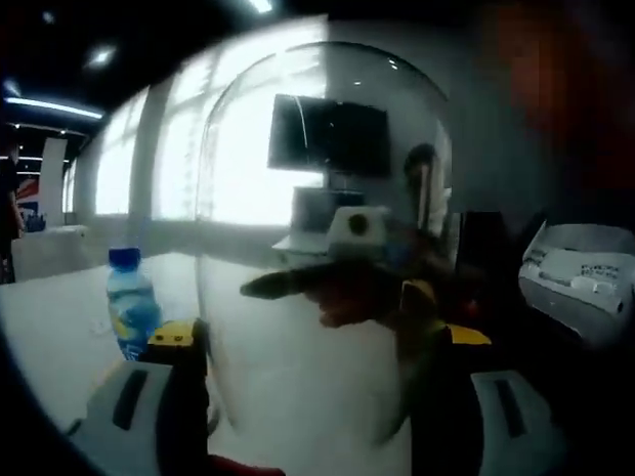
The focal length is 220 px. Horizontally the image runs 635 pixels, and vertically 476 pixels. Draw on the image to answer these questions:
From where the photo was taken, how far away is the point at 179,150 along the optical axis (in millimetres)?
1603

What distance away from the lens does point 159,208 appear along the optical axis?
1.714 metres

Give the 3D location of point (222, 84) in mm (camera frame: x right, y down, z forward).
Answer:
(-860, -1359, 1439)

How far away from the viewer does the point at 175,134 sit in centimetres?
162.5

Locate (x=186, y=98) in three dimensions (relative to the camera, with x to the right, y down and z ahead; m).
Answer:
(-1.358, -1.410, 1.579)

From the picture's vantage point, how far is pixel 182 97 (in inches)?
62.98

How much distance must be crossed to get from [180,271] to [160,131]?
1965mm

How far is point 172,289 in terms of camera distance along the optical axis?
1.986 ft

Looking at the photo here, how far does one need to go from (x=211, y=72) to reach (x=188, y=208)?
139.1cm

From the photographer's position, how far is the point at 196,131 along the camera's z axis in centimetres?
153.6

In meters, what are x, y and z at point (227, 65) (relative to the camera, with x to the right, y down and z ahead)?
(-0.862, -1.616, 1.422)

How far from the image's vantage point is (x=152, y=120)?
1.772 meters

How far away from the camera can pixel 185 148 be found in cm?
157.6

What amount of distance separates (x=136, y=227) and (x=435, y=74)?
10.431 ft

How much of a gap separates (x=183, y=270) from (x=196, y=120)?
4.919ft

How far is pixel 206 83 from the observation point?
149.9 centimetres

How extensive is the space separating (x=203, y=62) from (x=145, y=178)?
143.5cm
